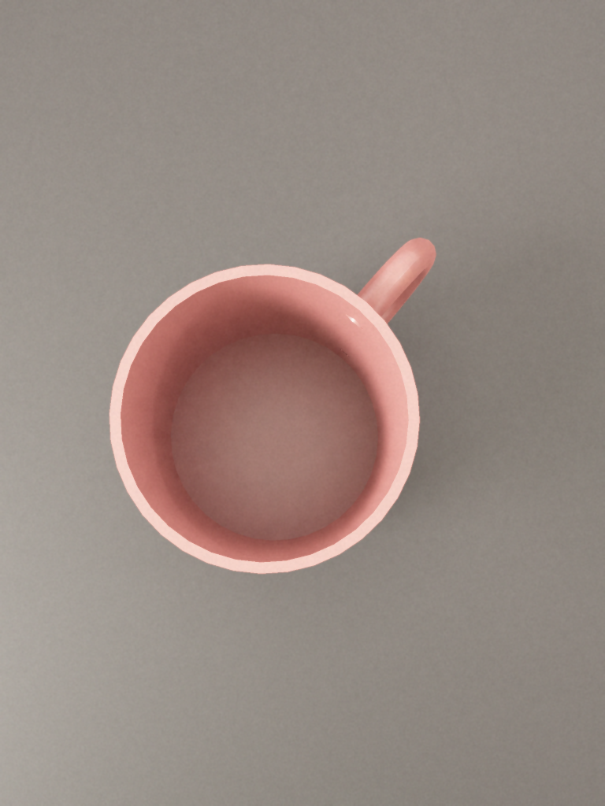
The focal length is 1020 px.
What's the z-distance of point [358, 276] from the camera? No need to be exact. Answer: 40 centimeters
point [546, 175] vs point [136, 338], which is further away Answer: point [546, 175]
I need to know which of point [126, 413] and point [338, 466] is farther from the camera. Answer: point [338, 466]
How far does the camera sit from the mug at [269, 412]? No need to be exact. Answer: 39 centimeters
